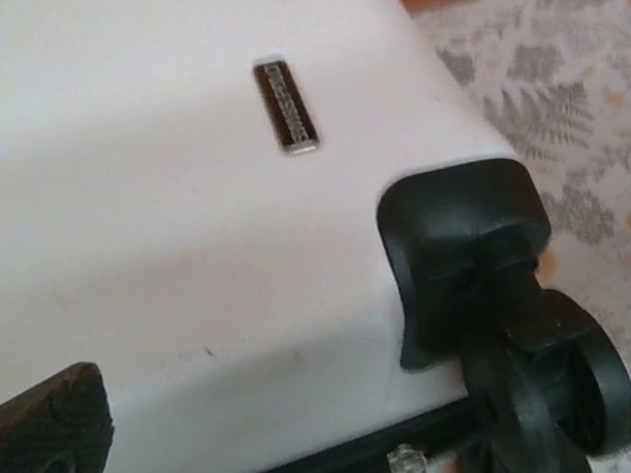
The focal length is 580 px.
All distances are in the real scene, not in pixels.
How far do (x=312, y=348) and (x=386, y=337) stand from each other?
2.8 cm

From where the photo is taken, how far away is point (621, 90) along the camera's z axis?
524 mm

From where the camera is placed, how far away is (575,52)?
559 millimetres

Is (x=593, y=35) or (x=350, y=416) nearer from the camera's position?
(x=350, y=416)

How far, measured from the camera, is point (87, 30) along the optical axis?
10.15 inches

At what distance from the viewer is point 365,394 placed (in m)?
0.222

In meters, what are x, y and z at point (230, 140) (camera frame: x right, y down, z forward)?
(-0.032, -0.037, 0.220)

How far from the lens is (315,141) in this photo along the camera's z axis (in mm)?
219

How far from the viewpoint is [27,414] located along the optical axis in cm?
7.9

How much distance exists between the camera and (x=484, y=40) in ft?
1.891

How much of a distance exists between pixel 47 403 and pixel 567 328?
157 mm

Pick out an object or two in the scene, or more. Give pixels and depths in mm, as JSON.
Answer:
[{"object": "white shell", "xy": [113, 137], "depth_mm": 218}]

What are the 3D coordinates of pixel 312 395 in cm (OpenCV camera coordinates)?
(-0.1, 5.6, 20.8)

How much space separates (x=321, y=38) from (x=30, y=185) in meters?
0.134

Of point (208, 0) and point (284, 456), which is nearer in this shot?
point (284, 456)

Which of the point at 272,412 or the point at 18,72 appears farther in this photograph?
the point at 18,72

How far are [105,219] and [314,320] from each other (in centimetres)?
7.7

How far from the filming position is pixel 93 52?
248mm
